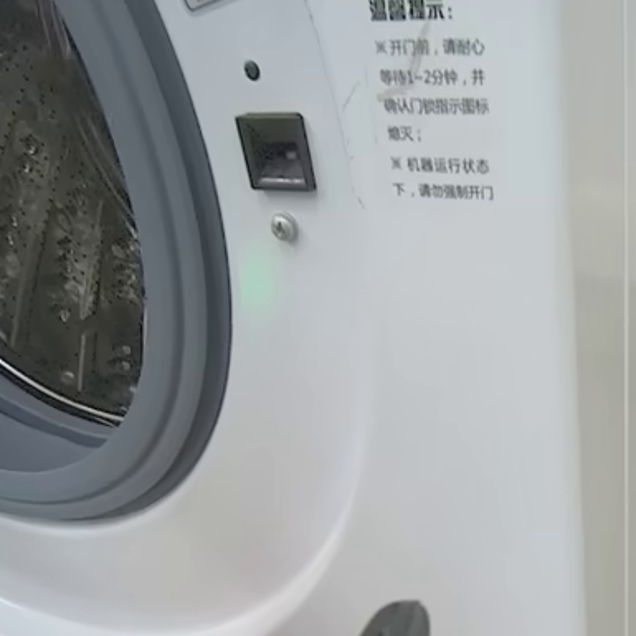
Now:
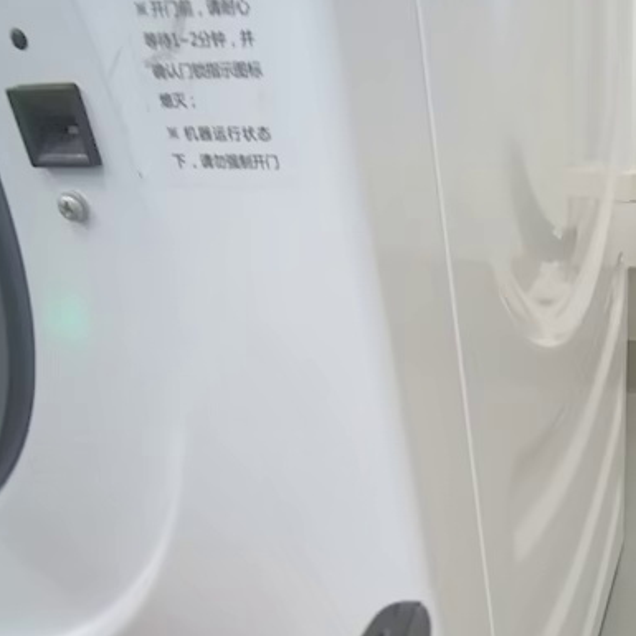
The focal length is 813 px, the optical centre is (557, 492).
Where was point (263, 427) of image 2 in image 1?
[444, 438]
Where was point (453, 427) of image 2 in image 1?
[617, 446]
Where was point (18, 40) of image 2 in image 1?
[252, 71]
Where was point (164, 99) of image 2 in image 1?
[392, 132]
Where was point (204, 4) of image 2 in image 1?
[441, 43]
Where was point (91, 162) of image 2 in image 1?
[307, 186]
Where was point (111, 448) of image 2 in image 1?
[290, 450]
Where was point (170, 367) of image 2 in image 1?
[357, 378]
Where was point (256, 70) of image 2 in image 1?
[483, 106]
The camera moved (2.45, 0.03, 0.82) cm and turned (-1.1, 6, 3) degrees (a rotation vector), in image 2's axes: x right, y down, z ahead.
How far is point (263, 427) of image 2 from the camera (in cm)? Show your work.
Match in image 1: (444, 438)
Lens distortion: small
Without the rotation = (444, 438) rotated by (1.1, -6, -3) degrees = (352, 429)
Parallax in x = 352 − 263 = 89 px
Pixels from centre = 352 − 557 = -205 px
Depth = (focal length × move right − pixels from centre × move ahead) / parallax = (813 × 2.45 − (-205) × 0.82) / 89 = (1991.85 − (-168.1)) / 89 = 2159.95 / 89 = 24.3 cm
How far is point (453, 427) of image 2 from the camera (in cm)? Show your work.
Match in image 1: (617, 446)
Lens distortion: small
Without the rotation = (617, 446) rotated by (1.1, -6, -3) degrees = (529, 430)
Parallax in x = 529 − 453 = 76 px
Pixels from centre = 529 − 557 = -28 px
Depth = (focal length × move right − pixels from centre × move ahead) / parallax = (813 × 2.45 − (-28) × 0.82) / 76 = (1991.85 − (-22.96)) / 76 = 2014.81 / 76 = 26.5 cm
